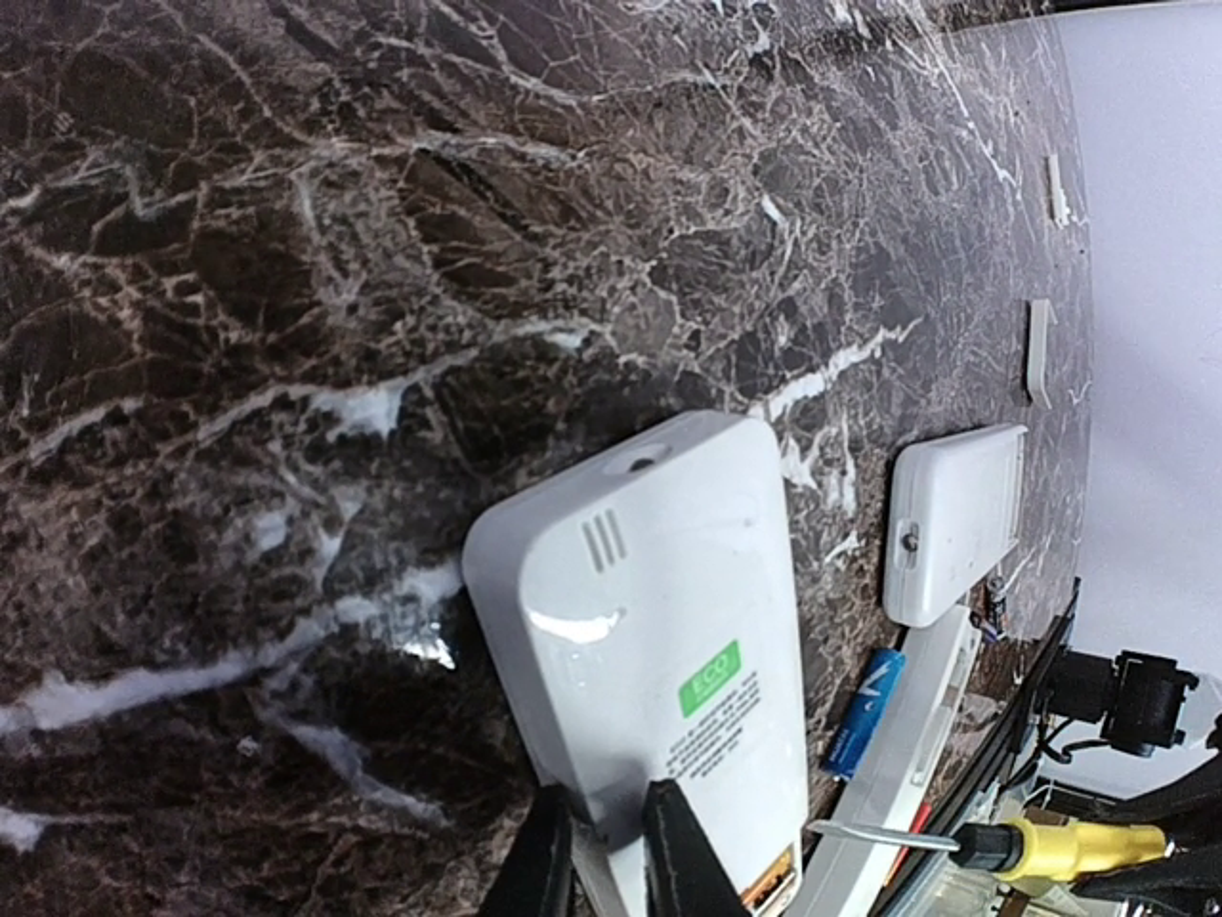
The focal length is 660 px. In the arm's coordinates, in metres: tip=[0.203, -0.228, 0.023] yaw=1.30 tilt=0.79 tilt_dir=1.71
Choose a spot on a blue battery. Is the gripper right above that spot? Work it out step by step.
Blue battery: pixel (871, 698)
Spot straight below the gripper: (552, 772)
Offset right in the image ≈ 0.112 m
Offset up in the image ≈ -0.029 m (measured parallel to the ground, though from here the point appears above the landing spot)
Image right, in the arm's axes = (cos(yaw), sin(yaw)) = (cos(1.30), sin(1.30)) = (0.267, 0.964)
Image up, in the arm's axes = (-sin(yaw), cos(yaw)) = (-0.964, 0.267)
Move = offset right · image right + offset up · image up = 0.112 · (0.267, 0.964) + (-0.029) · (-0.964, 0.267) = (0.058, 0.100) m
New position = tip + move = (0.203, -0.228) + (0.058, 0.100) = (0.261, -0.128) m
Distance to move = √(0.058² + 0.100²) = 0.116 m
Lined up (within 0.02 m)? 0.116 ≥ 0.02, so no
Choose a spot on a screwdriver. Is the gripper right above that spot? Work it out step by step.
Screwdriver: pixel (1020, 849)
Spot straight below the gripper: (552, 772)
Offset right in the image ≈ 0.104 m
Offset up in the image ≈ -0.059 m
Image right, in the arm's axes = (cos(yaw), sin(yaw)) = (cos(1.30), sin(1.30)) = (0.267, 0.964)
Image up, in the arm's axes = (-sin(yaw), cos(yaw)) = (-0.964, 0.267)
Move = offset right · image right + offset up · image up = 0.104 · (0.267, 0.964) + (-0.059) · (-0.964, 0.267) = (0.085, 0.085) m
New position = tip + move = (0.203, -0.228) + (0.085, 0.085) = (0.288, -0.143) m
Distance to move = √(0.085² + 0.085²) = 0.120 m
Lined up (within 0.02 m)? 0.120 ≥ 0.02, so no
